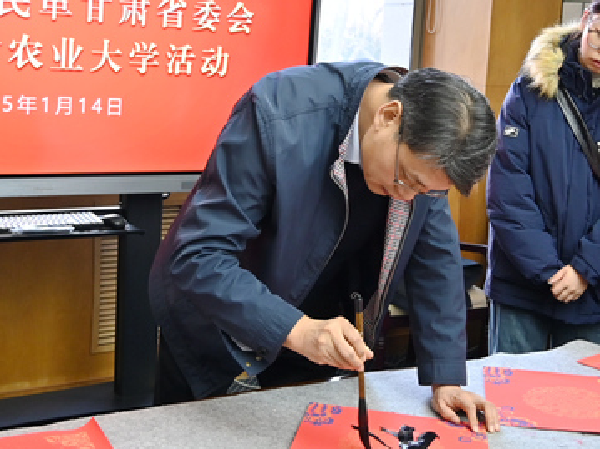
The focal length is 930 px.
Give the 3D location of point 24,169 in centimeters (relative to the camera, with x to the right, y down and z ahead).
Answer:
(-80, -16, 271)

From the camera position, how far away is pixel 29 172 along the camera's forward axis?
2717mm

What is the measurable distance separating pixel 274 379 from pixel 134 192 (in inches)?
51.9

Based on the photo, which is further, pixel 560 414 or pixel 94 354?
pixel 94 354

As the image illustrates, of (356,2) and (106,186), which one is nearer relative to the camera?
(106,186)

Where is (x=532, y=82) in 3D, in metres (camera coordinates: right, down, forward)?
(0.55, -0.34, 2.20)

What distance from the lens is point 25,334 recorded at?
10.4ft

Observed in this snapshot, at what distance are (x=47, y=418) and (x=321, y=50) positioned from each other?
1832 mm

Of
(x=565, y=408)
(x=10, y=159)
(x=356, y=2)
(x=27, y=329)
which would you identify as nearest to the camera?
(x=565, y=408)

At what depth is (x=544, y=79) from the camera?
85.8 inches

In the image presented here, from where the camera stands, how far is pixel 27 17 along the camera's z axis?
265 centimetres

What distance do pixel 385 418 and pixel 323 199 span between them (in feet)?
1.20

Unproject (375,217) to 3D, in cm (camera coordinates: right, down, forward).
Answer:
(13, -1, 160)

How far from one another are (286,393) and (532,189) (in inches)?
36.6

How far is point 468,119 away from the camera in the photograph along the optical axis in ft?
4.37

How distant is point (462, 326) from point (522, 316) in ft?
2.17

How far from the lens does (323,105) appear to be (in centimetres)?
150

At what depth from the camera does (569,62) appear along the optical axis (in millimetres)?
2204

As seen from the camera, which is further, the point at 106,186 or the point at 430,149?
the point at 106,186

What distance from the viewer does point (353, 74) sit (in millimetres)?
1537

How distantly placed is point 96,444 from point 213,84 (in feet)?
6.05

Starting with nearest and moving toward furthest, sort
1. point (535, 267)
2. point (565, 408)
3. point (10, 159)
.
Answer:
point (565, 408) → point (535, 267) → point (10, 159)

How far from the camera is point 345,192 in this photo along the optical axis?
1.49 metres
